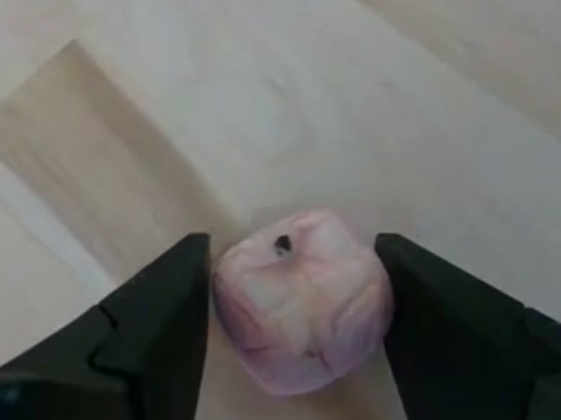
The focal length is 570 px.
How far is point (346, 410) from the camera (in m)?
0.106
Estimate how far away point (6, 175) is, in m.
0.127
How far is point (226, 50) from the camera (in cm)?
13.4
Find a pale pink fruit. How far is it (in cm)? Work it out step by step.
Pixel: (300, 304)
Edge pixels: (231, 342), (380, 257)
Size in pixels = sqrt((380 - 231)^2 + (342 - 257)^2) = 172 px
Real size ≈ 2.8 cm
Distance = focal length * real size / size in pixels = 570 * 2.8 / 172 = 9.3 cm
